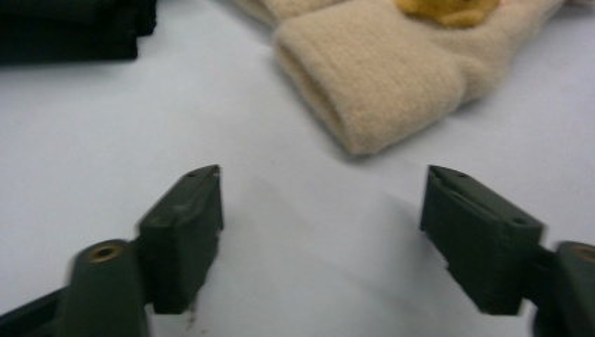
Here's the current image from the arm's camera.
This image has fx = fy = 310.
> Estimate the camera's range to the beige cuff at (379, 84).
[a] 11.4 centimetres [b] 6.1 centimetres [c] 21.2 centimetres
[a] 11.4 centimetres
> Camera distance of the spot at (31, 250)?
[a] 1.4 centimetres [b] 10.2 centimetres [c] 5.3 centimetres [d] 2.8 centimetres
[b] 10.2 centimetres
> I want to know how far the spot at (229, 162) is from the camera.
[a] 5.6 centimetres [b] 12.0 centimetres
[b] 12.0 centimetres
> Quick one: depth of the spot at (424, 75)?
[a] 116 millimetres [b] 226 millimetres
[a] 116 millimetres
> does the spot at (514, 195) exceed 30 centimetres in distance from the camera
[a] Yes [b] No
[b] No
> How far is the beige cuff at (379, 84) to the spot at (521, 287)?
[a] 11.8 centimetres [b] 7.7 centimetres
[b] 7.7 centimetres
